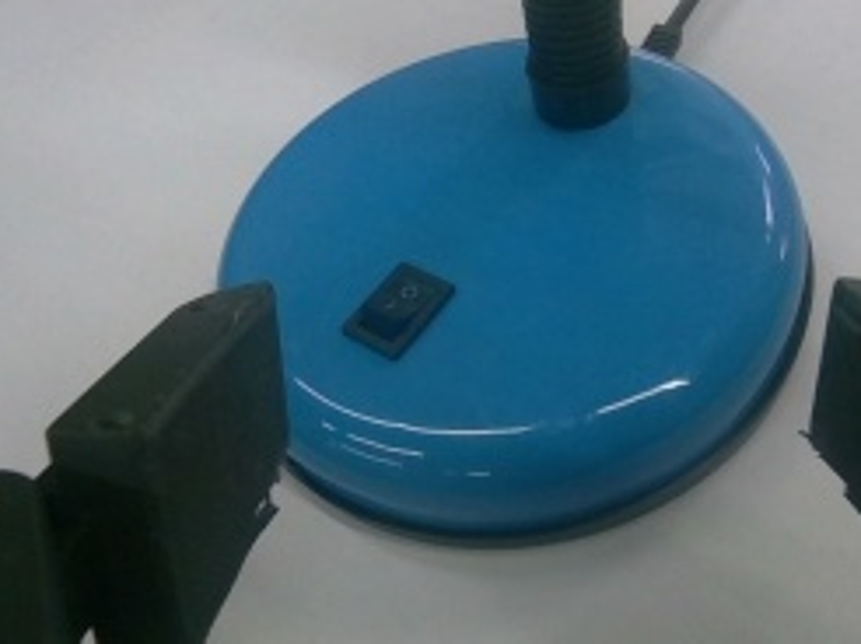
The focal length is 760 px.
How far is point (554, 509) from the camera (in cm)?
14.6
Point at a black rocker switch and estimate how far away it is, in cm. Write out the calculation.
Pixel: (397, 302)
Opposite edges: (370, 344), (428, 274)
Size in the image = sqrt((428 - 370)^2 + (344 - 274)^2) = 91 px
Actual size ≈ 2.0 cm
Distance from the camera = focal length * actual size / size in the image = 760 * 2.0 / 91 = 16.7 cm
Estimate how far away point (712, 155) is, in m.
0.172
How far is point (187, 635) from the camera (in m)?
0.072
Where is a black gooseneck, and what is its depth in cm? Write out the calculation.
Pixel: (568, 5)
Opposite edges: (528, 25), (622, 17)
Size in the image = sqrt((622 - 528)^2 + (25 - 17)^2) = 94 px
Actual size ≈ 2.1 cm
Distance from the camera = focal length * actual size / size in the image = 760 * 2.1 / 94 = 17.0 cm
